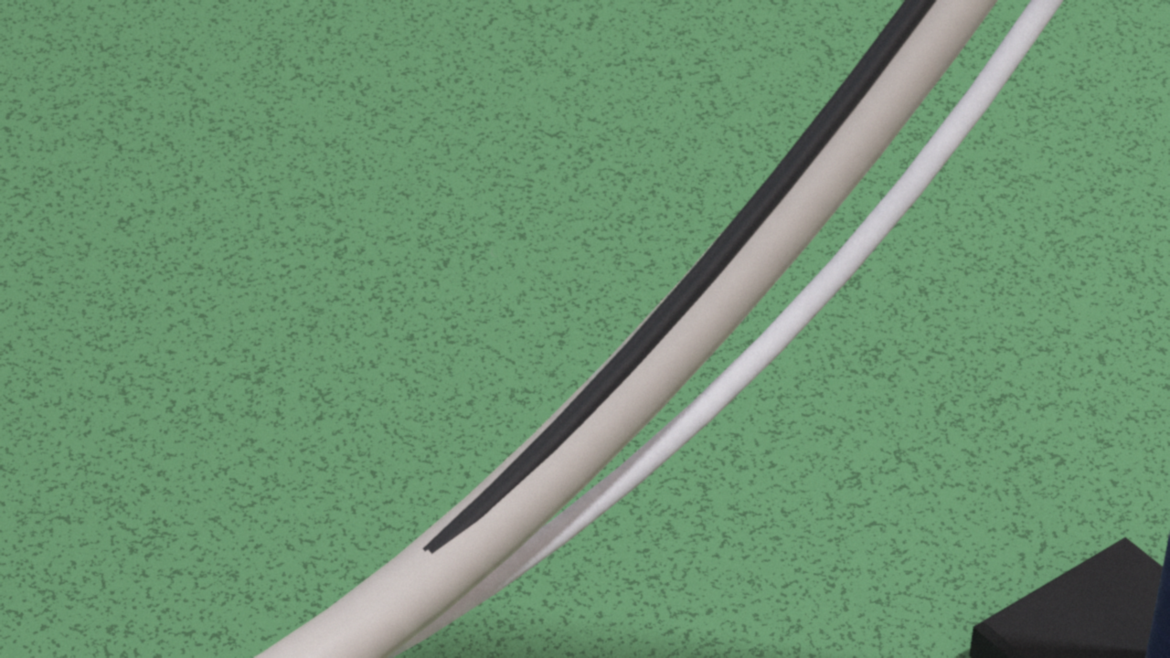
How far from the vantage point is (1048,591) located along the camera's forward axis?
0.844 m

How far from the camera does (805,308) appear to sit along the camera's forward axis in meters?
0.619

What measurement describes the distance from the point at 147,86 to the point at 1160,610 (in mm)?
391

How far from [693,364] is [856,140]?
0.167 feet

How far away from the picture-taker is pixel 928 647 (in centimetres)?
84.8

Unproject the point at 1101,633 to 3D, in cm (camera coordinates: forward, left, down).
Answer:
(83.2, -13.3, 7.9)

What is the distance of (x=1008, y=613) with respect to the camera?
2.747 feet

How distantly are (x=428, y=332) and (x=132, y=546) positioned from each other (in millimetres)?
118

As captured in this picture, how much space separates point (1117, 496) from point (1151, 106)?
0.600 feet

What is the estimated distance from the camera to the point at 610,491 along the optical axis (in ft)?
2.006

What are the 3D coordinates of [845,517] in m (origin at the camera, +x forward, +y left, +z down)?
(0.885, -0.072, 0.052)

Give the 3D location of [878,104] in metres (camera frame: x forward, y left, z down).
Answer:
(0.593, -0.054, -0.041)

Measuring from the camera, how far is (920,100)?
1.960 feet

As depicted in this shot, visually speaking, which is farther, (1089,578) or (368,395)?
(368,395)

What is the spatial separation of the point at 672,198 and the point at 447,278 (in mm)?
78

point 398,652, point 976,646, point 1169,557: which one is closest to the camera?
point 398,652

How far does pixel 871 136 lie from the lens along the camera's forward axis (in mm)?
594

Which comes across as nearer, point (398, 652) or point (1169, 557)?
point (398, 652)

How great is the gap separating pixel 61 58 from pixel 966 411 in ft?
1.053

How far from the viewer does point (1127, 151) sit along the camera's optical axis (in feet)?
3.317

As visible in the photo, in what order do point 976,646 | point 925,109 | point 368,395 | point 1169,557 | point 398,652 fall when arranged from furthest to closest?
point 925,109 → point 368,395 → point 976,646 → point 1169,557 → point 398,652

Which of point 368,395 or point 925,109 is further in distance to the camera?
point 925,109

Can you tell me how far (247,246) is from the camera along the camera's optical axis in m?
0.968
